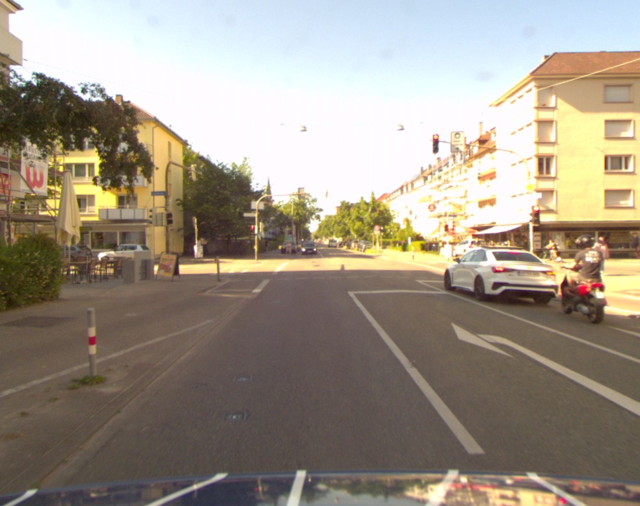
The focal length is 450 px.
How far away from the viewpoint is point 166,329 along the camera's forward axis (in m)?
8.41

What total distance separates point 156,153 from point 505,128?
31506mm

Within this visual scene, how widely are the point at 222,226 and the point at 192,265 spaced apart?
44.4ft

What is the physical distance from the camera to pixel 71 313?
31.9 ft

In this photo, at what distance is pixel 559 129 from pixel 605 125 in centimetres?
363

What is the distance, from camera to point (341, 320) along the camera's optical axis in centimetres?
909

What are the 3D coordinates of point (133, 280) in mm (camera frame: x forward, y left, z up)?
(15751, 6708, -987)

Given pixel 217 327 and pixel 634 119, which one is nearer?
pixel 217 327

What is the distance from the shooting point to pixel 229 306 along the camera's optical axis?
11.5 metres

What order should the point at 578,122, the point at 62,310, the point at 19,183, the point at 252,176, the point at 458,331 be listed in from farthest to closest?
the point at 252,176 → the point at 578,122 → the point at 19,183 → the point at 62,310 → the point at 458,331

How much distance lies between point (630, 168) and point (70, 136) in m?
40.4

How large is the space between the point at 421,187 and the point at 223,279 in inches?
2529

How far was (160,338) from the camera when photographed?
25.0 feet

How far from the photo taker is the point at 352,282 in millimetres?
16998

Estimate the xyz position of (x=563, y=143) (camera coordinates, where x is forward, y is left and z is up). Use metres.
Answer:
(36.26, -19.05, 8.65)

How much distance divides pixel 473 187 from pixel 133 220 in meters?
38.9

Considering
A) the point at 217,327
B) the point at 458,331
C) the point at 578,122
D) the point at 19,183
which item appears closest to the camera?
the point at 458,331

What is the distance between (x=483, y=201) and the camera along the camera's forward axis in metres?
51.6

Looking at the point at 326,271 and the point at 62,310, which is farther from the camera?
the point at 326,271

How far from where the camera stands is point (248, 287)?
16650mm

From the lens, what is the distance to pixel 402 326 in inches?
330

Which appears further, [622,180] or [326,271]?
[622,180]

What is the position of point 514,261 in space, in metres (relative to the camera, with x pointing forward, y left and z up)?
(11.07, -4.64, -0.20)
